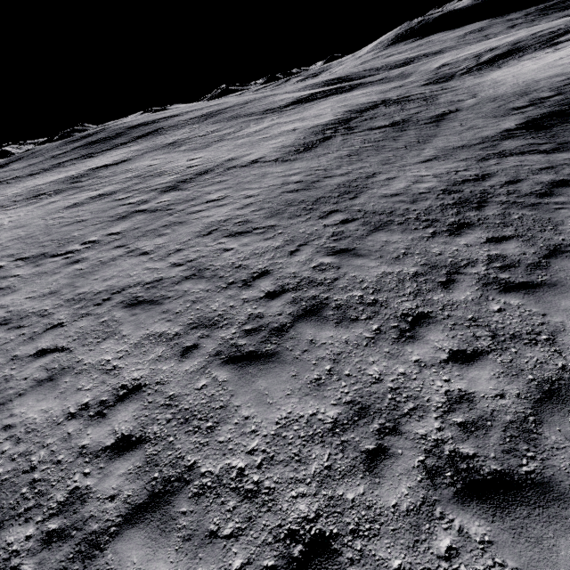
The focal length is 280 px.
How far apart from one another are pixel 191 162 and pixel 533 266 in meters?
24.0

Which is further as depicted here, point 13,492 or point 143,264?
point 143,264

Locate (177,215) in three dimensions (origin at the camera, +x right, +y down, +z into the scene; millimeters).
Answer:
(-5084, -3312, 13500)

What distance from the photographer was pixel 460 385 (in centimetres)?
446

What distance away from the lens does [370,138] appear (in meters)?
17.4

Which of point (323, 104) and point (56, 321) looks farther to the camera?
point (323, 104)

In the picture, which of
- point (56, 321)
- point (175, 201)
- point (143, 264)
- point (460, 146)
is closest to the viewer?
point (56, 321)

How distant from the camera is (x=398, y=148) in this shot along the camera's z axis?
49.5 feet

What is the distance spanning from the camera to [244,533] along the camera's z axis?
3490 millimetres

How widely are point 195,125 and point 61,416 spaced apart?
166 feet

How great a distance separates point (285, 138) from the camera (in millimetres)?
22391

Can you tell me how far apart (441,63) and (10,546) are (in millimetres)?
51634

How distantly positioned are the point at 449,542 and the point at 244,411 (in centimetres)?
306

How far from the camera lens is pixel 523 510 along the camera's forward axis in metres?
3.21

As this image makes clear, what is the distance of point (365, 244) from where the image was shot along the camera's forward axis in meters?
8.16

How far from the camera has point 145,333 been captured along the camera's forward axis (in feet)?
22.6

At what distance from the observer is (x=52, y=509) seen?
4086mm

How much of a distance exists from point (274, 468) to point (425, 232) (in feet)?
23.5

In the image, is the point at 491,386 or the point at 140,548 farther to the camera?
the point at 491,386

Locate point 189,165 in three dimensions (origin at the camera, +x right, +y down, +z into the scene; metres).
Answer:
(-7.76, -9.71, 23.09)

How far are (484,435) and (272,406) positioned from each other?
3045 mm

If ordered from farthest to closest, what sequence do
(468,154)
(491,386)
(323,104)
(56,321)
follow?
(323,104)
(468,154)
(56,321)
(491,386)

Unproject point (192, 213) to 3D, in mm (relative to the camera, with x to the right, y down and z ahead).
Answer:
(-4283, -3331, 13242)
